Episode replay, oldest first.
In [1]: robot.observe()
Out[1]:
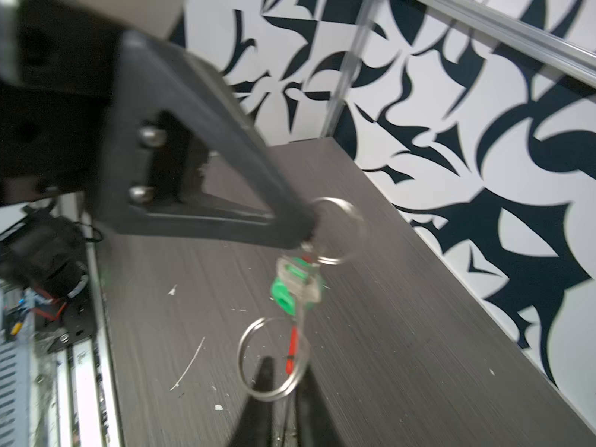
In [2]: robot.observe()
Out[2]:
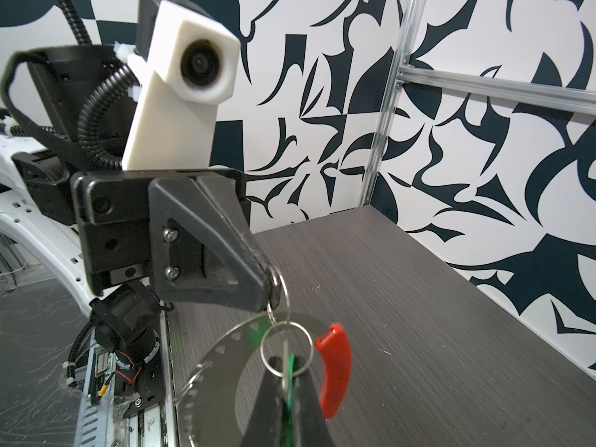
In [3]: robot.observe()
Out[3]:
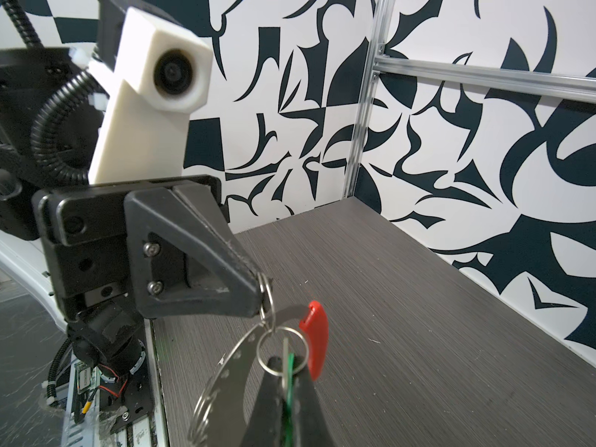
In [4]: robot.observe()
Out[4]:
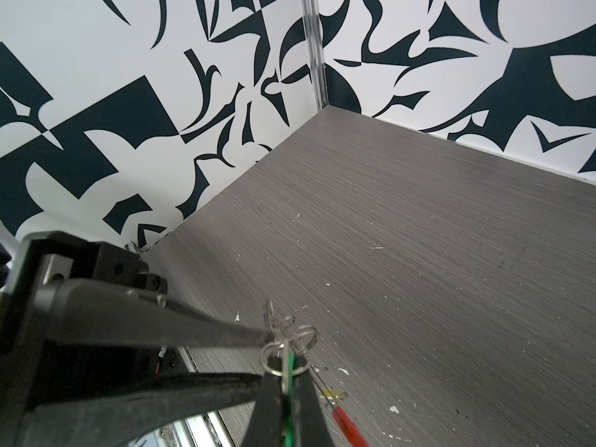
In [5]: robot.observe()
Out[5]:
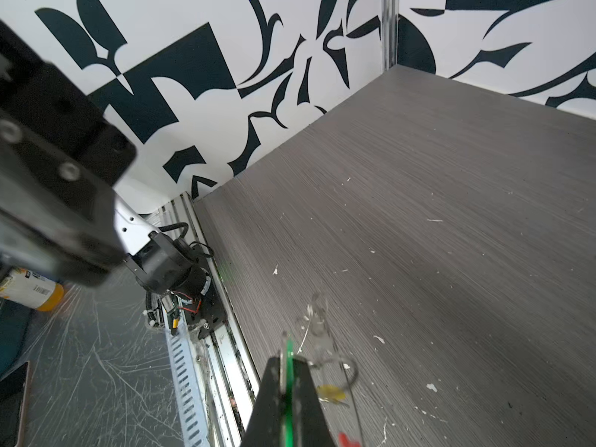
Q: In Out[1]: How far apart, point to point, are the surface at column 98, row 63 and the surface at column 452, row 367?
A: Around 24.7 inches.
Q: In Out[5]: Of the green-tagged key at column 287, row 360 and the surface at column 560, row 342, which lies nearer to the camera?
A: the green-tagged key at column 287, row 360
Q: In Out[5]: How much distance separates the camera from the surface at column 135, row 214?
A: It's roughly 15.2 inches from the lens.
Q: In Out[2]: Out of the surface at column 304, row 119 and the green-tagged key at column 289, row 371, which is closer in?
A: Closer: the green-tagged key at column 289, row 371
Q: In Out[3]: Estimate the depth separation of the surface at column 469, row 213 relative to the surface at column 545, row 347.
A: That's about 5.2 inches.
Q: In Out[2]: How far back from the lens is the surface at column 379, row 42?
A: Roughly 27.9 inches from the viewpoint.
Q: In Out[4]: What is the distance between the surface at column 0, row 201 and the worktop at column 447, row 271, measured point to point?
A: Roughly 32.5 inches.
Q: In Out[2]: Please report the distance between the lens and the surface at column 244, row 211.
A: The depth is 7.5 inches.
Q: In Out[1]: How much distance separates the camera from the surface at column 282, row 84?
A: The surface at column 282, row 84 sits about 28.1 inches away.
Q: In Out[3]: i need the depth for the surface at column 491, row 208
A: Roughly 24.0 inches.
